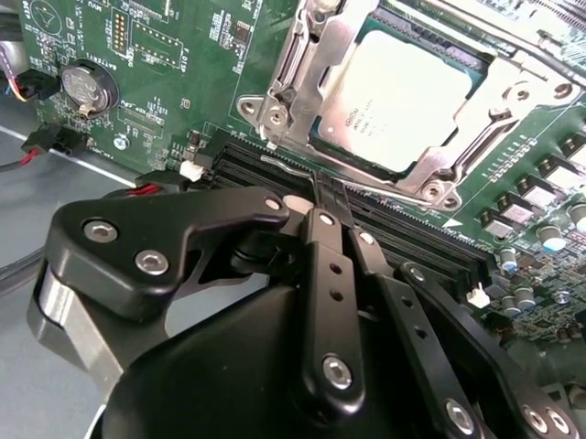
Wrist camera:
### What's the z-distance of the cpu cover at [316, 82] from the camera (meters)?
0.125 meters

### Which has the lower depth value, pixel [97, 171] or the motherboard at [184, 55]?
the motherboard at [184, 55]

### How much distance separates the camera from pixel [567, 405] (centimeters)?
16.3 centimeters

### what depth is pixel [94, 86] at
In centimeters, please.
14.7 centimeters

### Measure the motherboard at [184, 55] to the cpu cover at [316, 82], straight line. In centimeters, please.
5.3 centimeters

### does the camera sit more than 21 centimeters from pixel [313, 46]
nope

